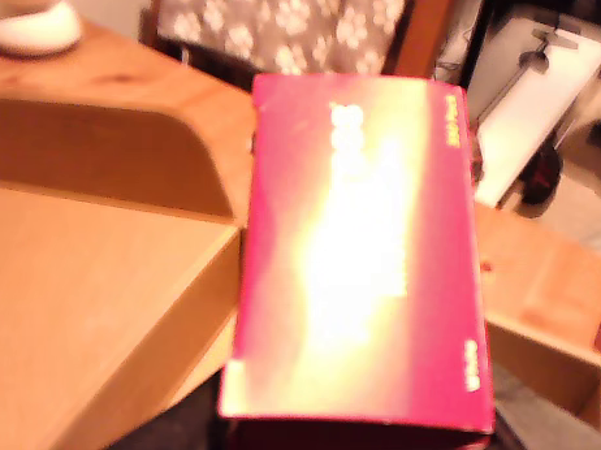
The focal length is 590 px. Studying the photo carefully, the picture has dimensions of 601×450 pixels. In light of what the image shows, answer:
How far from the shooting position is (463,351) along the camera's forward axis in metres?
0.075

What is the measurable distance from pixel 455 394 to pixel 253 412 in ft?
0.082

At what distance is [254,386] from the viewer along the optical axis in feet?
0.238

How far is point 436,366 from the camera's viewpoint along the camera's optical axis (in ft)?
0.244

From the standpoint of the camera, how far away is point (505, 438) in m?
0.081

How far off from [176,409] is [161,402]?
0.785ft

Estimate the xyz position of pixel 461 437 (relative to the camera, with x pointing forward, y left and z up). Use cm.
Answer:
(7.3, -2.0, -2.7)

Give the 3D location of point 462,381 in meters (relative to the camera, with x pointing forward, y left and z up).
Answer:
(0.073, -0.020, -0.020)

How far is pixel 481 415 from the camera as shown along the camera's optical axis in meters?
0.071

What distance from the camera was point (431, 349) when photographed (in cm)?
7.6

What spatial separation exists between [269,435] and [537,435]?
37 mm

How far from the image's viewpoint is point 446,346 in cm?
7.6

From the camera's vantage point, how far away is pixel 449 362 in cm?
7.5

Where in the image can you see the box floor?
(42, 316)

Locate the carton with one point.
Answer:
(358, 265)
